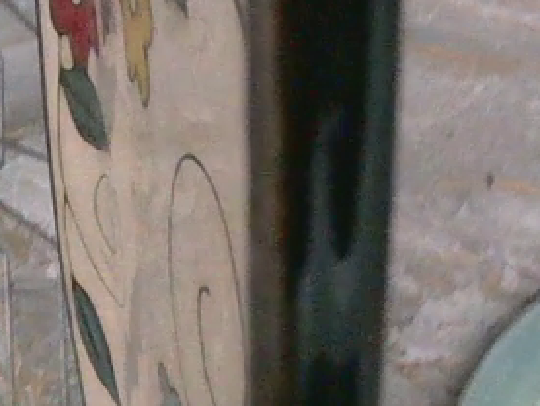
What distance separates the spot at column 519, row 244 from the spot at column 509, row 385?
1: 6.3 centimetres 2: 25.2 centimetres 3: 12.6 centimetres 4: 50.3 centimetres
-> 1
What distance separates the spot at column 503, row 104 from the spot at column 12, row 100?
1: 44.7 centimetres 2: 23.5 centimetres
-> 2
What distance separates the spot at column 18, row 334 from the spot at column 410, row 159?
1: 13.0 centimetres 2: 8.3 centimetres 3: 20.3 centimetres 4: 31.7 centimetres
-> 3
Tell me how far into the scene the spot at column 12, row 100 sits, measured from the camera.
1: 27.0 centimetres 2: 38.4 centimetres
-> 2
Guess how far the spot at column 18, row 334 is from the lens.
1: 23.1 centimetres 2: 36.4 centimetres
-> 2
